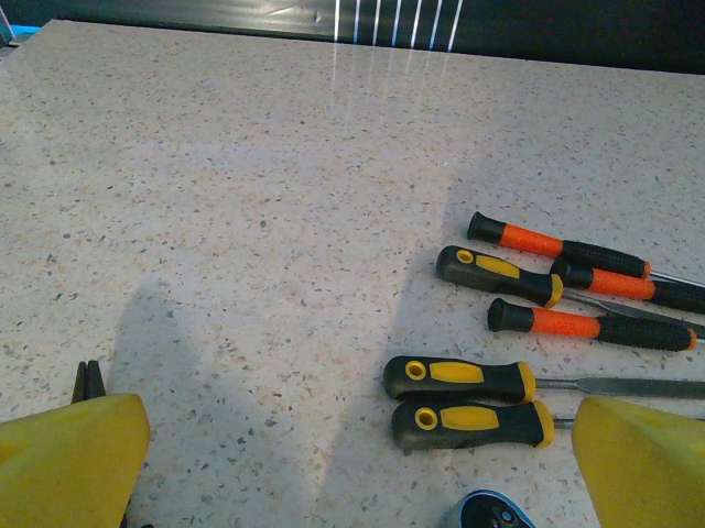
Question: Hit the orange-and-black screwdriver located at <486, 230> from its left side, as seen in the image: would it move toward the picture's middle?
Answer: no

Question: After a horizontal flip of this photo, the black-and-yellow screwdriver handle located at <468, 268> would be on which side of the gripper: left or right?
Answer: left

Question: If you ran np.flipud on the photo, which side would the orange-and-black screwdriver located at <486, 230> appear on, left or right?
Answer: right

